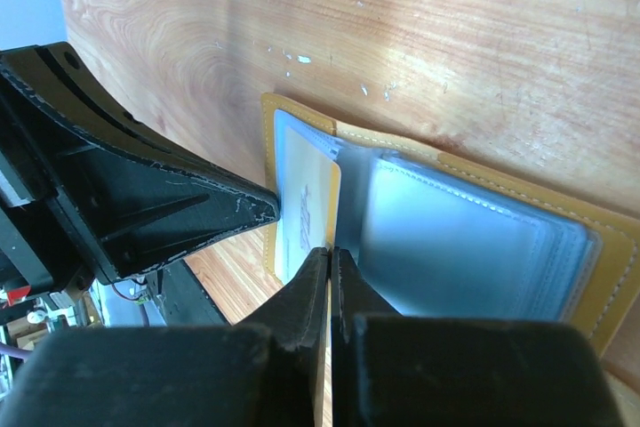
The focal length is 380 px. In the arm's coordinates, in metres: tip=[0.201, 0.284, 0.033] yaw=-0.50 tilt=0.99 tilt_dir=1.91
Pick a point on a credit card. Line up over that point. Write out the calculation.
Credit card: pixel (302, 196)
Going straight down, the gripper lands at: (357, 242)
Offset right in the picture ≈ -0.024 m
Offset up in the picture ≈ 0.019 m
Picture right, in the arm's axes = (cos(yaw), sin(yaw)) = (cos(-0.50), sin(-0.50)) = (0.878, -0.479)
Picture up, in the arm's axes = (-sin(yaw), cos(yaw)) = (0.479, 0.878)
Move = offset right × picture right + offset up × picture up = -0.024 × (0.878, -0.479) + 0.019 × (0.479, 0.878) = (-0.012, 0.028) m
Goal = tip + move = (0.201, 0.284) + (-0.012, 0.028) = (0.189, 0.312) m
Length of the move = √((-0.012)² + 0.028²) = 0.030 m
Lined up already (within 0.02 m)? 0.030 ≥ 0.02, so no
